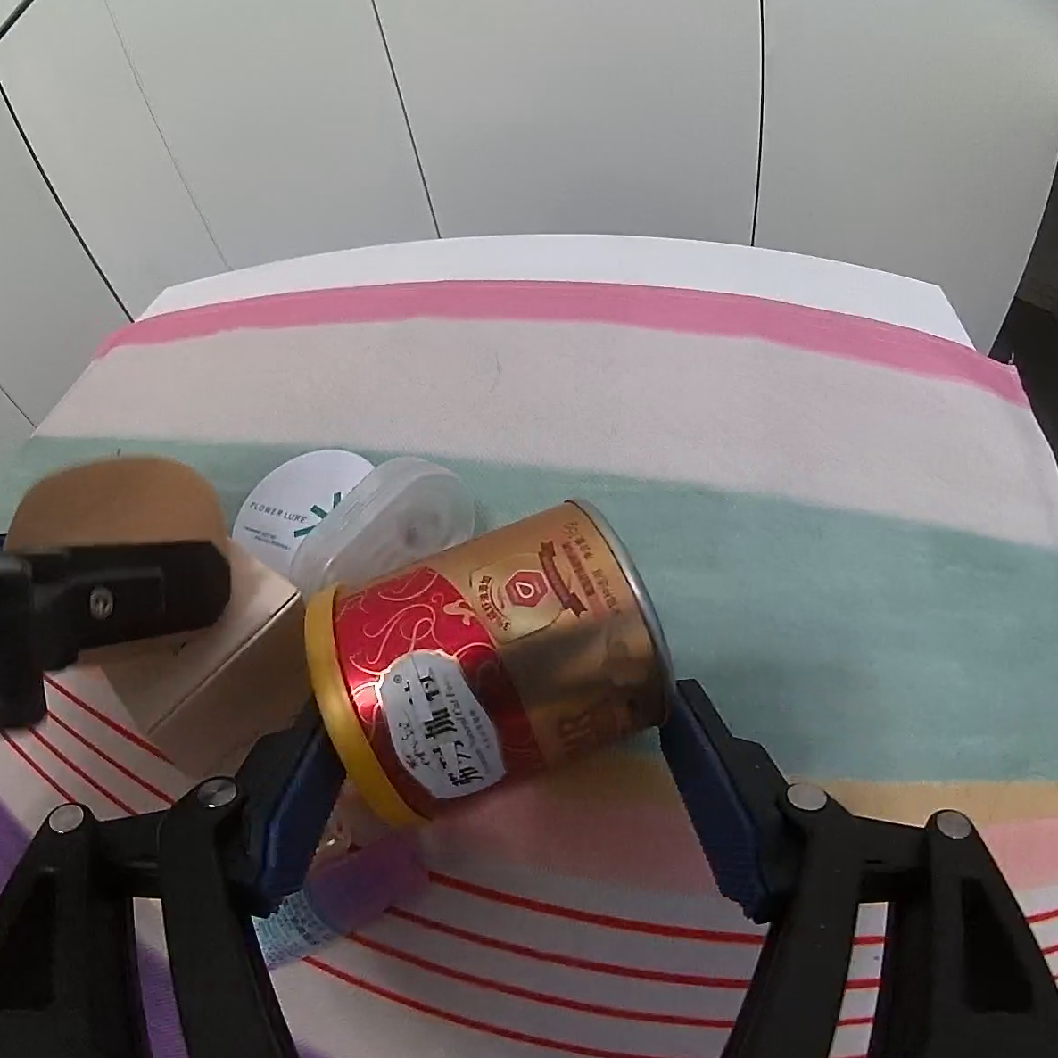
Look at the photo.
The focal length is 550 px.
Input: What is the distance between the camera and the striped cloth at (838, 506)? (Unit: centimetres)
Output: About 15.5 cm.
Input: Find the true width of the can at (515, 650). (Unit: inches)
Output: About 2.4 in.
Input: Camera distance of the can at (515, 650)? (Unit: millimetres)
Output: About 92 mm.
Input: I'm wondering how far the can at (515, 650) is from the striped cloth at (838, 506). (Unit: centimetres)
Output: About 12.7 cm.
